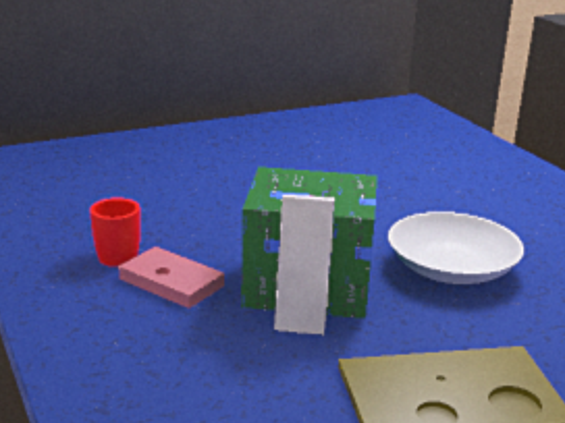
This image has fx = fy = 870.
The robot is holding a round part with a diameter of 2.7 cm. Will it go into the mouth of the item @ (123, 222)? yes
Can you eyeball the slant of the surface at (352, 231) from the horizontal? 90 degrees
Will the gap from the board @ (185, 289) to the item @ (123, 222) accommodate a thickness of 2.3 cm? no
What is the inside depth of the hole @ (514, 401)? 0.7 cm
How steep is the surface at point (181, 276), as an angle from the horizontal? 1 degree
